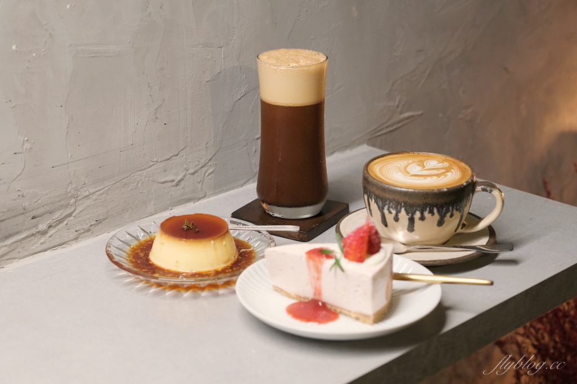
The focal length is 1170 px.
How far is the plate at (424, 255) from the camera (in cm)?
113.3
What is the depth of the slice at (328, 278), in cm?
99.9
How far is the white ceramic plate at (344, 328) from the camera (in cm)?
100.5
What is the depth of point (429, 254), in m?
1.123
